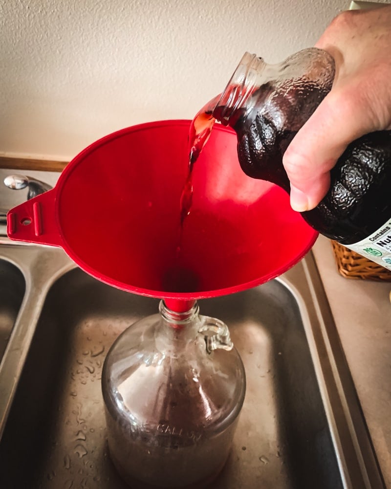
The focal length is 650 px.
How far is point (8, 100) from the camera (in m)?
0.689
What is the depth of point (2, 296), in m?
0.743
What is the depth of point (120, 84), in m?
0.679
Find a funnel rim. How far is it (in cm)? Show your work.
Location: (140, 289)
Edge pixels: (60, 175), (261, 283)
Apparent span = √((261 − 60)² + (283 − 175)²) = 228 px
Physical span ≈ 15.3 cm
Depth = focal length × physical span / apparent span = 650 × 15.3 / 228 = 43.6 cm
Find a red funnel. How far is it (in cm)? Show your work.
Location: (147, 216)
Edge pixels: (12, 209), (315, 235)
Apparent span = √((315 − 12)² + (235 − 209)²) = 304 px
Physical span ≈ 25.3 cm
Depth = focal length × physical span / apparent span = 650 × 25.3 / 304 = 54.1 cm
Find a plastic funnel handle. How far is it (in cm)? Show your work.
Location: (35, 221)
Edge pixels: (9, 237), (54, 209)
Apparent span = √((54 − 9)² + (237 − 209)²) = 53 px
Physical span ≈ 3.9 cm
Depth = focal length × physical span / apparent span = 650 × 3.9 / 53 = 47.8 cm
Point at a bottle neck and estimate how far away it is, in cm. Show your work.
Location: (239, 89)
Edge pixels: (222, 122), (258, 57)
Apparent span = √((258 − 222)² + (122 − 57)²) = 74 px
Physical span ≈ 5.5 cm
Depth = focal length × physical span / apparent span = 650 × 5.5 / 74 = 48.3 cm
